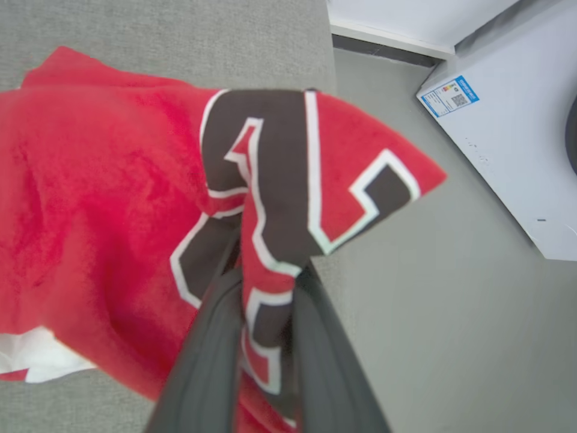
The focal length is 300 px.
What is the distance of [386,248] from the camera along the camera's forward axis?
0.758 meters

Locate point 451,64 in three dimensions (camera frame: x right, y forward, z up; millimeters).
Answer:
(397, 744, 374)

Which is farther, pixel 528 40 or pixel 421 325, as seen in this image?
pixel 421 325

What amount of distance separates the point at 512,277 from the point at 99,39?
47.11 inches

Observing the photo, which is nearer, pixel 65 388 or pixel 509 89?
pixel 65 388

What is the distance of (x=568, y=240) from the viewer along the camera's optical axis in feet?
3.086

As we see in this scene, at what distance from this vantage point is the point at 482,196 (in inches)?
37.52

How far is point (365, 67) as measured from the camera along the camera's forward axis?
795mm

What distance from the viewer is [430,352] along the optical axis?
2.724 ft

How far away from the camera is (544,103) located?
2.172 feet

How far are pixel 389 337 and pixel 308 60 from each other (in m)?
0.695

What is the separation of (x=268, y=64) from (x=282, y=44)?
26 millimetres

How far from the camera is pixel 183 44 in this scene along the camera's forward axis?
0.624 ft

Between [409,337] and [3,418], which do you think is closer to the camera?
[3,418]

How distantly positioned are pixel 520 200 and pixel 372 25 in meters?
0.676

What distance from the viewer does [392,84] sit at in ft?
2.700

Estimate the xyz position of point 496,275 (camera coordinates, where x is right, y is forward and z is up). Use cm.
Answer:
(64.0, 95.5, -18.1)

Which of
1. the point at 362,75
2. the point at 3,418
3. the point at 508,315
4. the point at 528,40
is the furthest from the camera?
the point at 508,315

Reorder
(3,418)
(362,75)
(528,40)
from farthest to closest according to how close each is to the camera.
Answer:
1. (362,75)
2. (528,40)
3. (3,418)

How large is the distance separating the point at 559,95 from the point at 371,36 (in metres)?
0.411

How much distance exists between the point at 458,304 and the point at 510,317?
0.746 feet

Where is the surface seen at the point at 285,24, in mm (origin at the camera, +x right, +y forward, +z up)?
(-3, 236, 156)

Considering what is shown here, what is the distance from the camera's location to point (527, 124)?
2.354 ft
